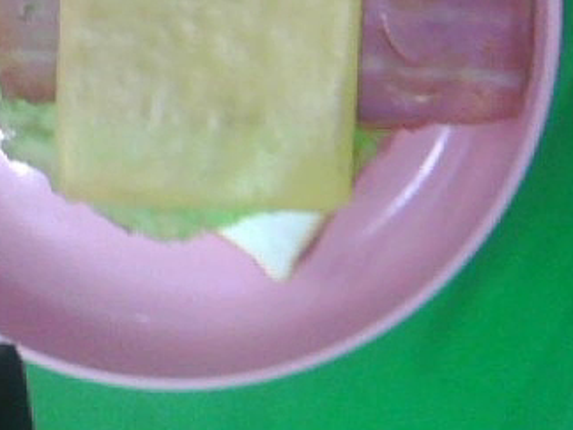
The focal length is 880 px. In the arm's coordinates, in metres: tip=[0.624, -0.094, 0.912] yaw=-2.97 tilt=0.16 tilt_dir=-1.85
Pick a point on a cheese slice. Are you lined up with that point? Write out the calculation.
Cheese slice: at (209, 57)
Where the gripper would land: (307, 172)
Offset right in the image ≈ -0.026 m
Offset up in the image ≈ 0.031 m
Image right, in the arm's axes = (cos(yaw), sin(yaw)) = (cos(-2.97), sin(-2.97)) = (-0.985, -0.171)
Image up, in the arm's axes = (-sin(yaw), cos(yaw)) = (0.171, -0.985)
Move = offset right × image right + offset up × image up = -0.026 × (-0.985, -0.171) + 0.031 × (0.171, -0.985) = (0.031, -0.026) m
Target = tip + move = (0.624, -0.094) + (0.031, -0.026) = (0.655, -0.120) m
Distance to move = √(0.031² + (-0.026)²) = 0.040 m
Lined up (within 0.02 m)? 0.040 ≥ 0.02, so no
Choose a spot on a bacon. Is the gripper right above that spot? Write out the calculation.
Bacon: at (448, 30)
Where the gripper would land: (307, 172)
Offset right in the image ≈ 0.039 m
Offset up in the image ≈ 0.038 m
Image right, in the arm's axes = (cos(yaw), sin(yaw)) = (cos(-2.97), sin(-2.97)) = (-0.985, -0.171)
Image up, in the arm's axes = (-sin(yaw), cos(yaw)) = (0.171, -0.985)
Move = offset right × image right + offset up × image up = 0.039 × (-0.985, -0.171) + 0.038 × (0.171, -0.985) = (-0.032, -0.044) m
Target = tip + move = (0.624, -0.094) + (-0.032, -0.044) = (0.592, -0.138) m
Distance to move = √((-0.032)² + (-0.044)²) = 0.054 m
Lined up (within 0.02 m)? 0.054 ≥ 0.02, so no
